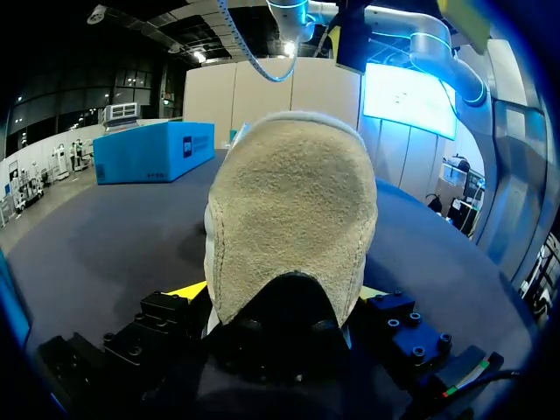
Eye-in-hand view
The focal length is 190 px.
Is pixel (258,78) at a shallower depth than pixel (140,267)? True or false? False.
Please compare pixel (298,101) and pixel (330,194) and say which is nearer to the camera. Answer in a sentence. Of pixel (298,101) and pixel (330,194), nearest the camera position is pixel (330,194).
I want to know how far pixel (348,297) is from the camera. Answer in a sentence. The camera sees pixel (348,297) at a depth of 3 in.
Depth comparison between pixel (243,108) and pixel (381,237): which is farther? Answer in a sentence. Looking at pixel (243,108) and pixel (381,237), the one further back is pixel (243,108).
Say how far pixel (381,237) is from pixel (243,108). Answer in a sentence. From pixel (381,237) to pixel (243,108) it is 96 in.
